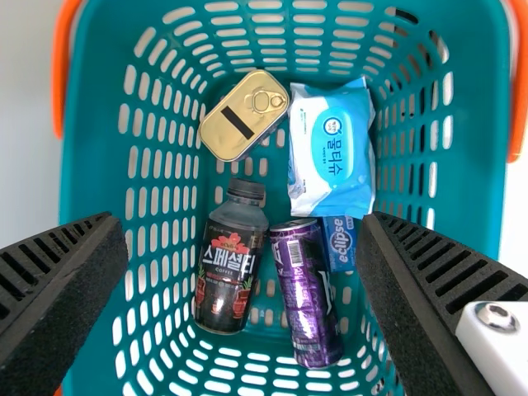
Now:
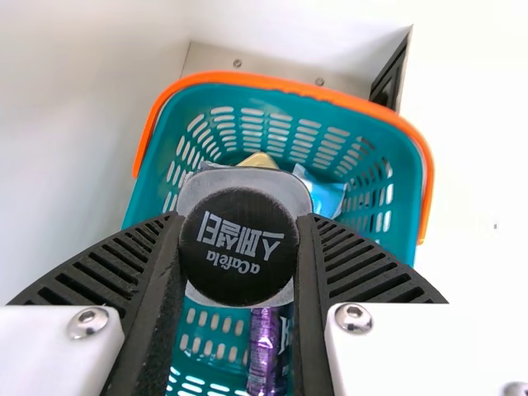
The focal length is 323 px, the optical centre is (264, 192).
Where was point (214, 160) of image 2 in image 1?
[200, 94]
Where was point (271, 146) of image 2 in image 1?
[267, 57]
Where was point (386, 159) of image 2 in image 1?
[436, 34]
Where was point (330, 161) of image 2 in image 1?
[352, 61]
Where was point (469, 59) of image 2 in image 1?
out of view
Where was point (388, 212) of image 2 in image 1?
[449, 118]
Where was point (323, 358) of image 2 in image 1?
on the gripper
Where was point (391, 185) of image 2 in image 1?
[449, 74]
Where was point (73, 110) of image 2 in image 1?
out of view
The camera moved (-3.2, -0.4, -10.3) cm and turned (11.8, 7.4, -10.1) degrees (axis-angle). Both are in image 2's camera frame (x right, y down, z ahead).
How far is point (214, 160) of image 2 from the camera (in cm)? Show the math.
In image 1: (200, 94)
Lens distortion: small
With the camera's turn undone = (200, 94) rotated by (-11.8, -7.4, 10.1) degrees = (172, 148)
Disparity in x = 172 - 214 = -42 px
Pixels from centre = 172 - 264 = -92 px
Depth = (focal length * move right - pixels from centre * move ahead) / disparity = (323 * (-3.2) - (-92) * (-10.3)) / (-42) = (-1033.6 - 947.6) / (-42) = -1981.2 / (-42) = 47.2 cm
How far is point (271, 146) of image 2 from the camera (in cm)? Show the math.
In image 1: (267, 57)
Lens distortion: small
With the camera's turn undone = (267, 57) rotated by (-11.8, -7.4, 10.1) degrees = (243, 128)
Disparity in x = 243 - 271 = -28 px
Pixels from centre = 243 - 264 = -21 px
Depth = (focal length * move right - pixels from centre * move ahead) / disparity = (323 * (-3.2) - (-21) * (-10.3)) / (-28) = (-1033.6 - 216.3) / (-28) = -1249.9 / (-28) = 44.6 cm
